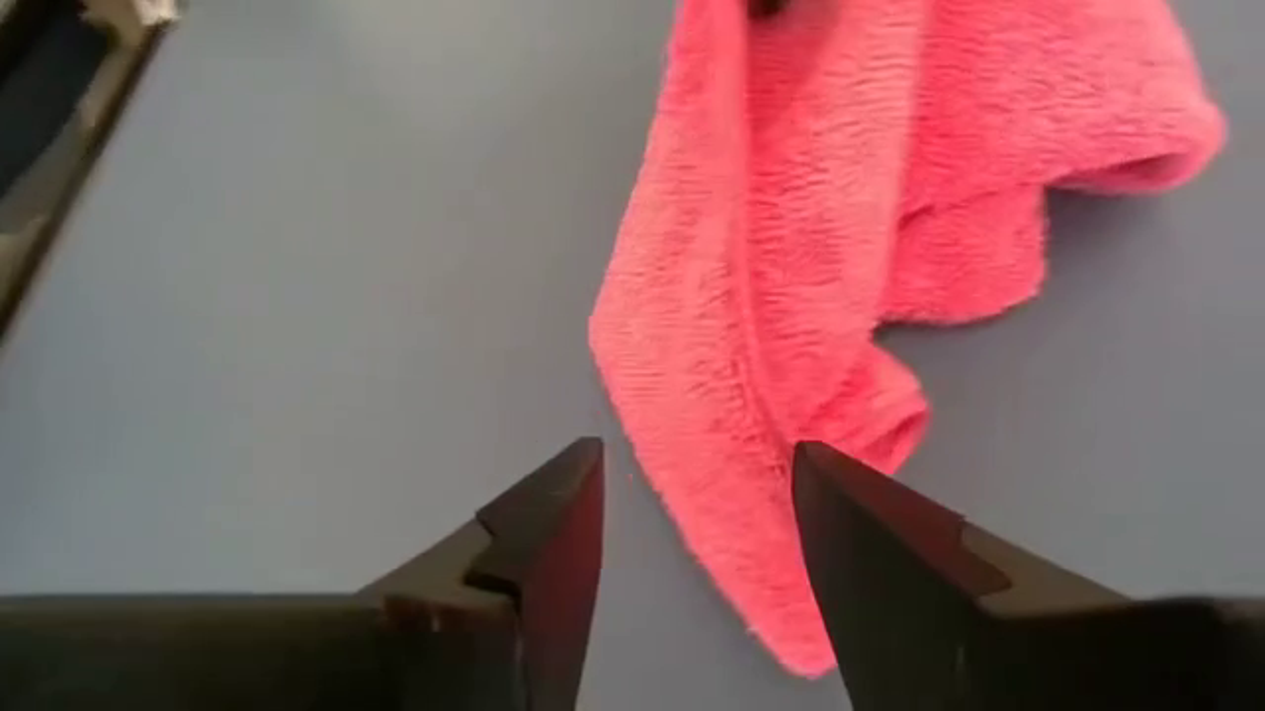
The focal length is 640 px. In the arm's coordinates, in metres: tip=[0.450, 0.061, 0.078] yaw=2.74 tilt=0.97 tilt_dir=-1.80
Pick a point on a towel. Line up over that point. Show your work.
Towel: at (872, 127)
Where the gripper would land: (735, 567)
Error right in the image ~ 0.048 m
Error up in the image ~ 0.090 m
Image right, in the arm's axes = (cos(yaw), sin(yaw)) = (cos(2.74), sin(2.74)) = (-0.920, 0.391)
Image up, in the arm's axes = (-sin(yaw), cos(yaw)) = (-0.391, -0.920)
Move = error right * image right + error up * image up = 0.048 * (-0.920, 0.391) + 0.090 * (-0.391, -0.920) = (-0.079, -0.064) m
Goal = tip + move = (0.450, 0.061) + (-0.079, -0.064) = (0.371, -0.003) m
Length of the move = sqrt((-0.079)**2 + (-0.064)**2) = 0.102 m
Lined up before the move (within 0.02 m)? 0.102 >= 0.02, so no
